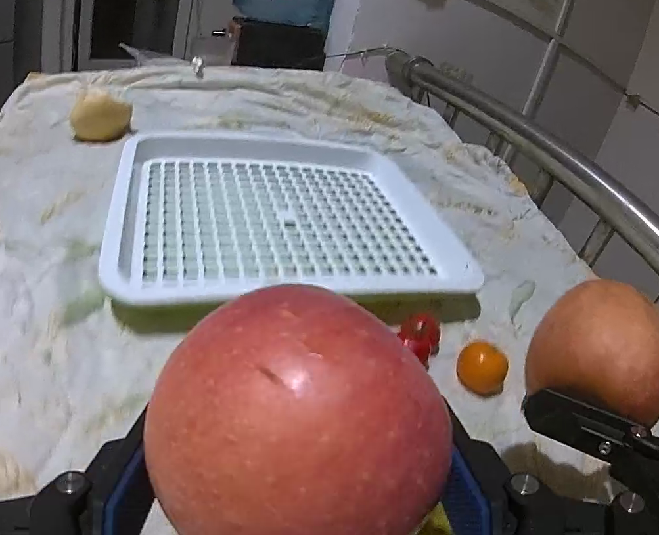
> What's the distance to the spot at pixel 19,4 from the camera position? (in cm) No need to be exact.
114
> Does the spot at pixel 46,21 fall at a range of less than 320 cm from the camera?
Yes.
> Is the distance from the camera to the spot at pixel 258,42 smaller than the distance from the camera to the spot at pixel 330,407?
No.
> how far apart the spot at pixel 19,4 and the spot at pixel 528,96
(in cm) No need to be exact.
216
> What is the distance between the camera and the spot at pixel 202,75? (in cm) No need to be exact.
62
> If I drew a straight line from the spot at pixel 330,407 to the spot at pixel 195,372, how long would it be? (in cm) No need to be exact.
3
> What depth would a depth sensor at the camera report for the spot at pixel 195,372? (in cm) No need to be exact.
7
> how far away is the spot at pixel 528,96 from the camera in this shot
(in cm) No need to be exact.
112
